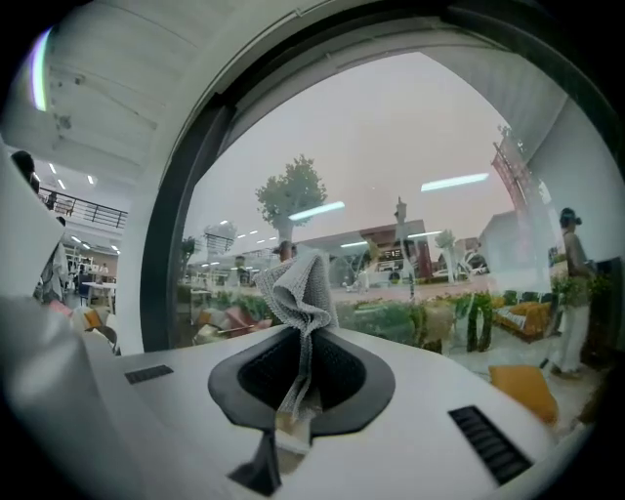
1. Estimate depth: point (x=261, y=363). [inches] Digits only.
2.6
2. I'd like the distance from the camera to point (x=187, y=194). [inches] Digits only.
23.3
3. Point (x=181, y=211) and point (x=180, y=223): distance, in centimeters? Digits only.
6.0
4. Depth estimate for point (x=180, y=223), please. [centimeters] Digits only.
55.5
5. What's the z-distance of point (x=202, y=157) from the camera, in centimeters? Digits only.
65.5
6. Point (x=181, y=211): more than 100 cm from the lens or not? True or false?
False.
